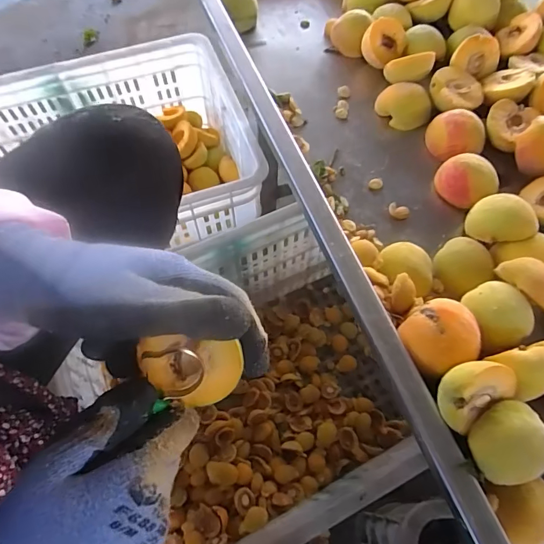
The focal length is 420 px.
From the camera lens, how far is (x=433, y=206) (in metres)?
0.445

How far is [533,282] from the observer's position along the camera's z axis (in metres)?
0.334

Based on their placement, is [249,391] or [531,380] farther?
[249,391]

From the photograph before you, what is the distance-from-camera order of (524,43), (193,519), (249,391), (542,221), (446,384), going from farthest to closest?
(249,391) → (193,519) → (524,43) → (542,221) → (446,384)

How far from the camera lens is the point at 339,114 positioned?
50.3cm

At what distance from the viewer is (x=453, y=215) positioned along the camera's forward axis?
1.430ft

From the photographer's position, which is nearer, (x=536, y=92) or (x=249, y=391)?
(x=536, y=92)

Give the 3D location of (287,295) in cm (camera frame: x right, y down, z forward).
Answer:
(3.2, 4.6, 84.2)

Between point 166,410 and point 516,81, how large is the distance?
19.68 inches

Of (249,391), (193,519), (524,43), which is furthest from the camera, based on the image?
(249,391)

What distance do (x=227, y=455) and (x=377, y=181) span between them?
0.440 meters

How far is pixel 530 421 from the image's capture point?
279 mm

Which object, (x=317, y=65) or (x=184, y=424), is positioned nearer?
(x=184, y=424)

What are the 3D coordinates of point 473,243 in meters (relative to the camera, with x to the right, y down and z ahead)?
(0.184, -0.026, 0.387)

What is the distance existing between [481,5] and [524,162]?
0.808ft

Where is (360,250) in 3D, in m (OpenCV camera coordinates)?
(0.080, -0.019, 0.385)

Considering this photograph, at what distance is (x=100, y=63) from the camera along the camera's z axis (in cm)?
75.8

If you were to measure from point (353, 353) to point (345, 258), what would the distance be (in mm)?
453

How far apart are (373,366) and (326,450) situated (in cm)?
18.0

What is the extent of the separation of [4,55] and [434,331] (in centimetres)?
145.2

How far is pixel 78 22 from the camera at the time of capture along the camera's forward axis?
4.173 feet

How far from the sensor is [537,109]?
45.5 centimetres

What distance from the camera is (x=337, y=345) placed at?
2.557ft
